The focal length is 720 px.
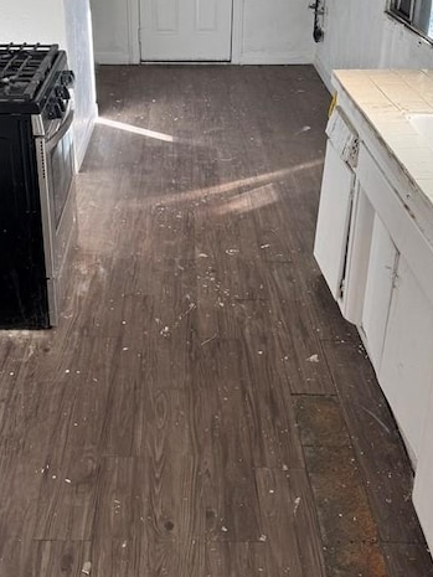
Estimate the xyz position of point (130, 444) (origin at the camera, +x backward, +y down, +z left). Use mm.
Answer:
(-2280, 478, 268)

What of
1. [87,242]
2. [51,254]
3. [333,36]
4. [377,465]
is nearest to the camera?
[377,465]

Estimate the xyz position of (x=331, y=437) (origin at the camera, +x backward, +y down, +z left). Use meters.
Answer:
(-2.34, 0.46, -0.36)

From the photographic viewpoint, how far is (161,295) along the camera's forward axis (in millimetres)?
3018

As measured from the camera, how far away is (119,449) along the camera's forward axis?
226cm

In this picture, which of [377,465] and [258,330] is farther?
[258,330]

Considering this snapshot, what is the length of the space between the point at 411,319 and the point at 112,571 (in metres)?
1.01

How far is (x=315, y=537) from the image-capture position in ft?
6.62

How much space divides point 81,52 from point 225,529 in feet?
10.2

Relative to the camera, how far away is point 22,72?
2.61 metres

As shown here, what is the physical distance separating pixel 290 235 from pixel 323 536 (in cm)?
174

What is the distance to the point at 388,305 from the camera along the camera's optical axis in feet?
7.21

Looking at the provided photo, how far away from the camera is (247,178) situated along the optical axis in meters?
4.11

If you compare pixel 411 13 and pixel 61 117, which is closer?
pixel 61 117

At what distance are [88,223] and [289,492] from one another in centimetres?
189

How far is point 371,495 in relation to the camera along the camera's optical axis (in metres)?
2.15

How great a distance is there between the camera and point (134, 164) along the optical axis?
13.9 feet

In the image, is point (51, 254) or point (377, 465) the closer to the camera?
point (377, 465)

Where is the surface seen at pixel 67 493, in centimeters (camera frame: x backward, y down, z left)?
(-211, 58, 43)

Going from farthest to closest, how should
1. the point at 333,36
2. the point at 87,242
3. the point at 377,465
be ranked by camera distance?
1. the point at 333,36
2. the point at 87,242
3. the point at 377,465

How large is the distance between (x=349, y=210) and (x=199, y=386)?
2.67 ft

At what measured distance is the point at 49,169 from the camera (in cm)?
251

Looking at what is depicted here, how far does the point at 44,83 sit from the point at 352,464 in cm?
166
